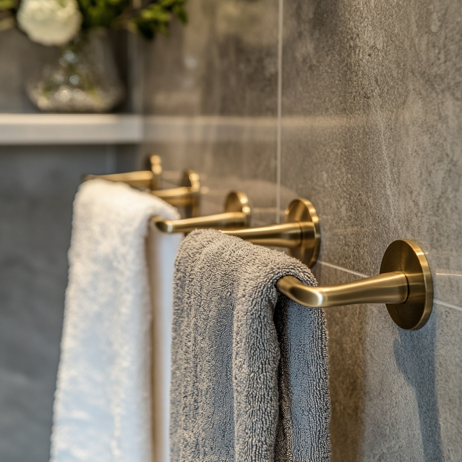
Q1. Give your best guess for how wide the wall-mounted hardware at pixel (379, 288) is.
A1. 0.053 meters

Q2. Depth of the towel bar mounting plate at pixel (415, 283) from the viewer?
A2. 0.511 meters

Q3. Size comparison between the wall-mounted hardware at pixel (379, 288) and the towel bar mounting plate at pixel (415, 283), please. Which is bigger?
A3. the wall-mounted hardware

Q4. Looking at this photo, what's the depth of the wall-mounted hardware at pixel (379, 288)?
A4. 0.510 meters

